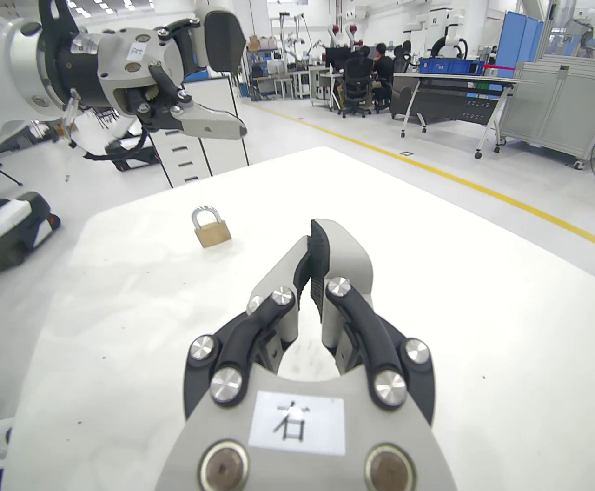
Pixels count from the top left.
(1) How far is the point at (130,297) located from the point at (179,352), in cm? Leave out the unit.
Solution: 12.4
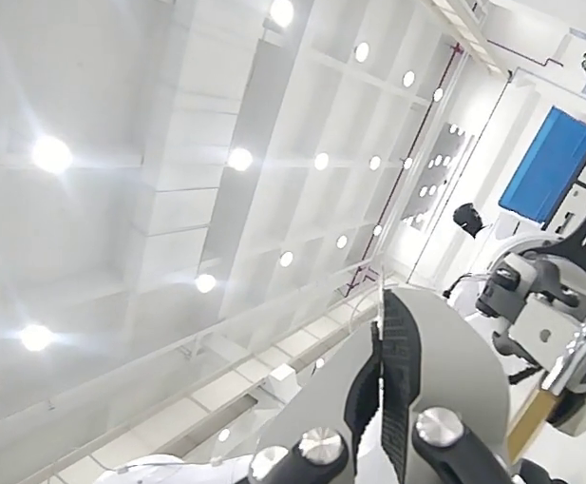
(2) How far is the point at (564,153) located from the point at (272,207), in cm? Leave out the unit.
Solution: 363.3
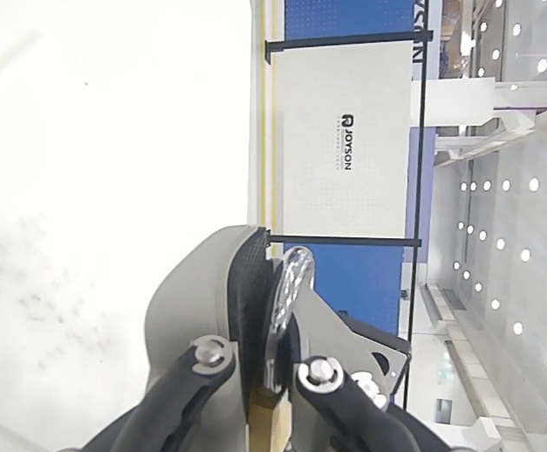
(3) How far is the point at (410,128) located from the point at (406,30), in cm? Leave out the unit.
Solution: 62.0
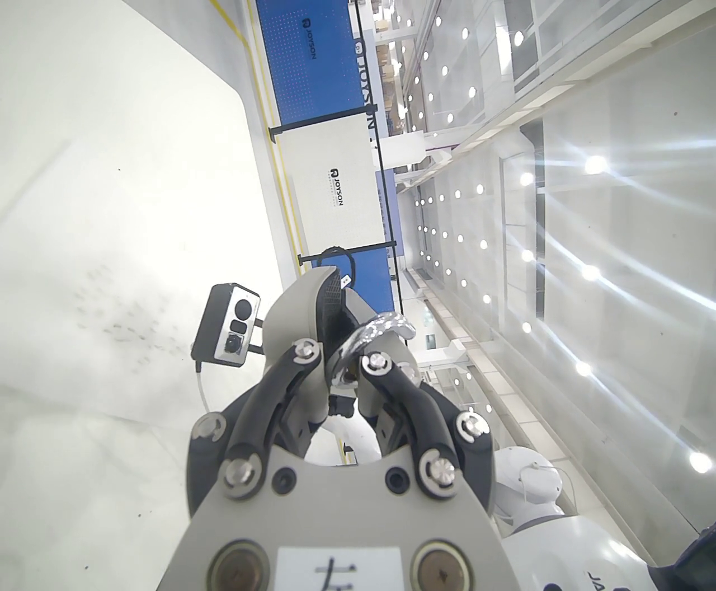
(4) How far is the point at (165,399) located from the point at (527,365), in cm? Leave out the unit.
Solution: 778.8
